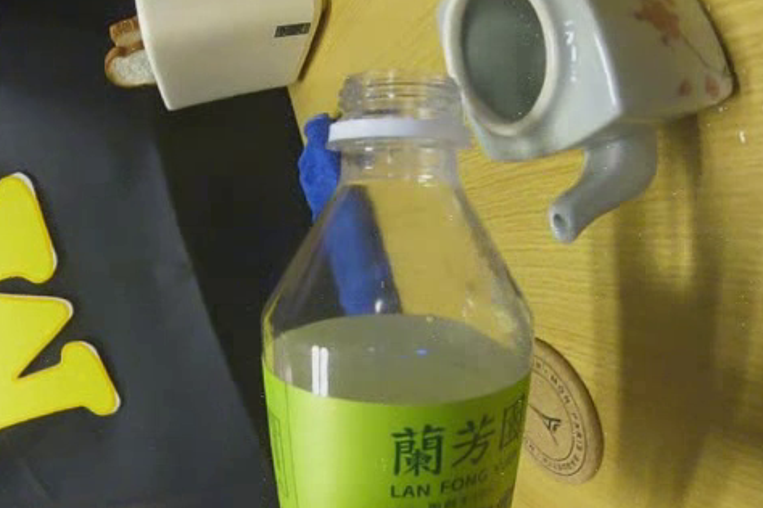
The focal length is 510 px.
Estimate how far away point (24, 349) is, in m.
0.50
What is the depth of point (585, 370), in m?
0.24
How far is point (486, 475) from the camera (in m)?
0.10
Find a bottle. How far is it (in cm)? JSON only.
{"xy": [398, 314], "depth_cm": 9.4}
